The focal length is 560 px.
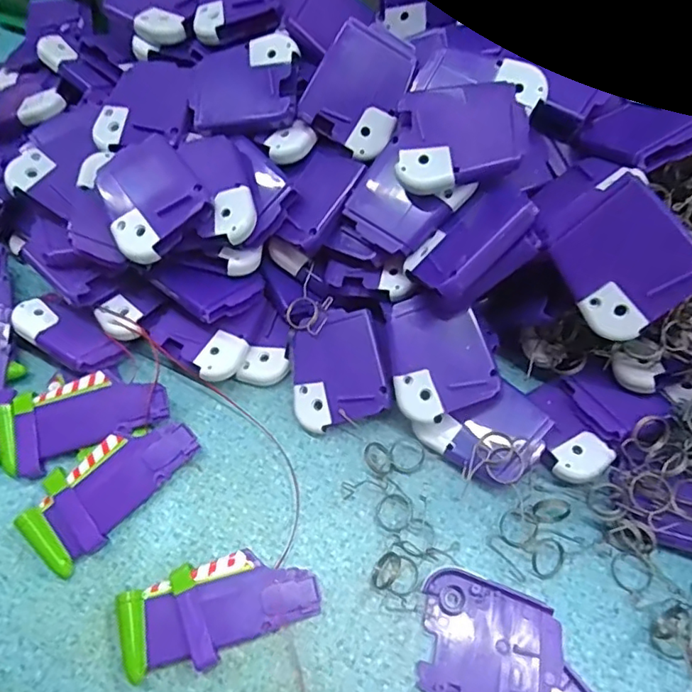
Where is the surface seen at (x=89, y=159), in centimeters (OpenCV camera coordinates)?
(-13.9, -10.1, 30.4)

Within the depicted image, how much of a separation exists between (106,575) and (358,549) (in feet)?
0.403

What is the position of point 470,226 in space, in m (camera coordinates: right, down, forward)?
(0.063, -0.061, 0.287)

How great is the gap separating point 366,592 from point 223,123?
0.830 ft

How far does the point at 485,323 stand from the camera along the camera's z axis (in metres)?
0.310

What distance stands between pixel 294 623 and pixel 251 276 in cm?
17.9

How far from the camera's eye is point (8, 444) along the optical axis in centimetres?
29.5

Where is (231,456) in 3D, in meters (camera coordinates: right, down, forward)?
(-0.062, 0.060, 0.303)

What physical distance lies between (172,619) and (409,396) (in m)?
0.152

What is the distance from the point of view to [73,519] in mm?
279

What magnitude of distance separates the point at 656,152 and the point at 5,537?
36.1 cm

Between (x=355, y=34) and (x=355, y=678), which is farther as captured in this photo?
(x=355, y=34)

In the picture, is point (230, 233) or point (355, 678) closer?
point (355, 678)

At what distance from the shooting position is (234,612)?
10.21 inches

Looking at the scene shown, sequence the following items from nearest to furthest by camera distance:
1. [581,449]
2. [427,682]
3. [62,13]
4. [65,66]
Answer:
[427,682]
[581,449]
[65,66]
[62,13]

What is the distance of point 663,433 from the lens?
275mm

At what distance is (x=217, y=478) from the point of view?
0.297 meters

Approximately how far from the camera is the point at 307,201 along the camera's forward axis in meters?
0.302

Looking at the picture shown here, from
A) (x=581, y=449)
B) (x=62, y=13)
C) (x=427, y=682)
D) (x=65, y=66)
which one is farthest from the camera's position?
(x=62, y=13)

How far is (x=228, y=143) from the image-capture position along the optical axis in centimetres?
30.8

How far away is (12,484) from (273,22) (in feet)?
0.957

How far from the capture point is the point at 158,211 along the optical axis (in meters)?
0.280
